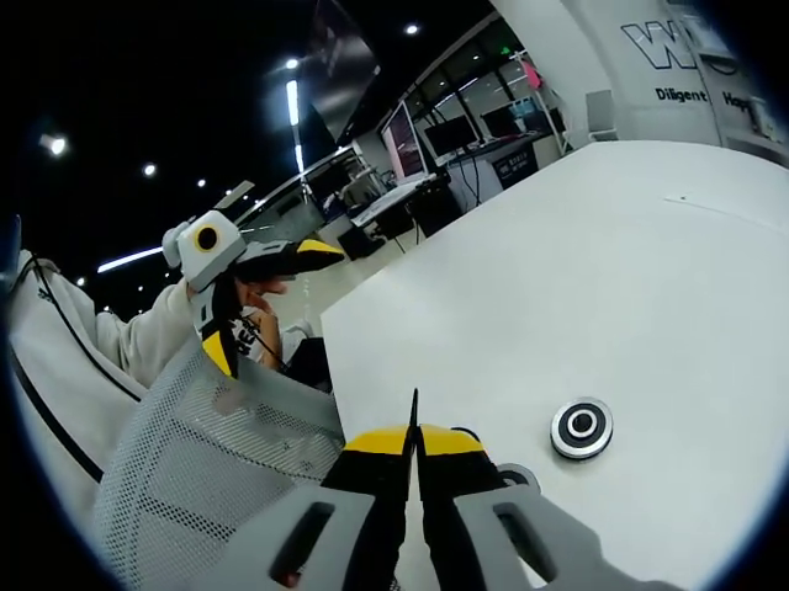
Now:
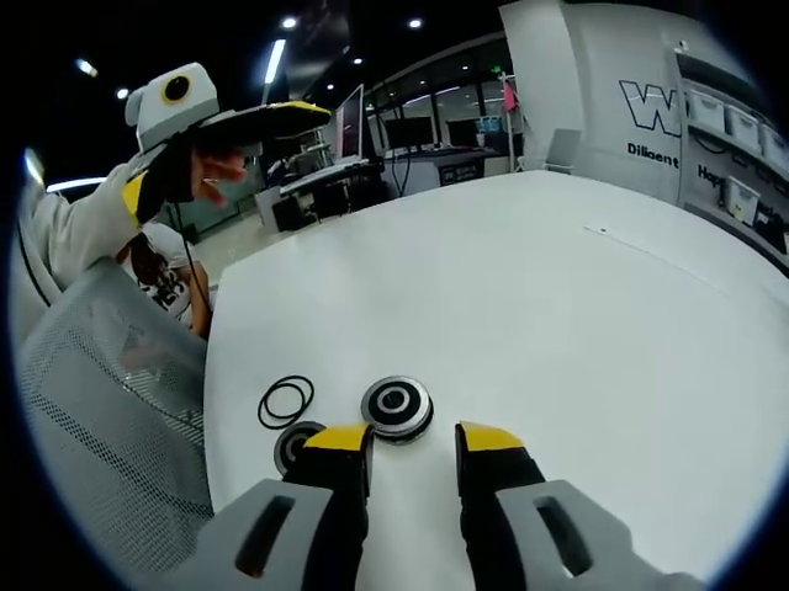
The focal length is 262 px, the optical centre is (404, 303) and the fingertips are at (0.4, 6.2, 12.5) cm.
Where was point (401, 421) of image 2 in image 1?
[587, 444]
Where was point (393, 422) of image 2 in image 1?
[582, 446]
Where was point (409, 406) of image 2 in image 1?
[596, 430]
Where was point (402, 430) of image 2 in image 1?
[590, 451]
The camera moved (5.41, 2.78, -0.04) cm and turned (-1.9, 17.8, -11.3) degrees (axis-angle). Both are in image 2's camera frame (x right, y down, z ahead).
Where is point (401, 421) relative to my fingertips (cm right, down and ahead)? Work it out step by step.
Match in image 1: (587, 444)
Lens distortion: too large to triangulate
Depth by eye ≈ 13.4 cm
Right of the camera ≈ -0.2 cm
Down from the camera ≈ 6.5 cm
From the fingertips = (right, down, depth) − fingertips = (-0.2, 6.5, 13.4) − (0.4, 6.2, 12.5) = (-0.6, 0.3, 0.9) cm
Between the fingers? maybe
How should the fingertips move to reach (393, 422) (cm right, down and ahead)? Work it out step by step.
Match in image 1: (582, 446)
Lens distortion: too large to triangulate
Depth by eye ≈ 13.4 cm
Right of the camera ≈ -0.6 cm
Down from the camera ≈ 6.6 cm
From the fingertips = (right, down, depth) − fingertips = (-0.6, 6.6, 13.4) − (0.4, 6.2, 12.5) = (-1.0, 0.4, 0.9) cm
Between the fingers? maybe
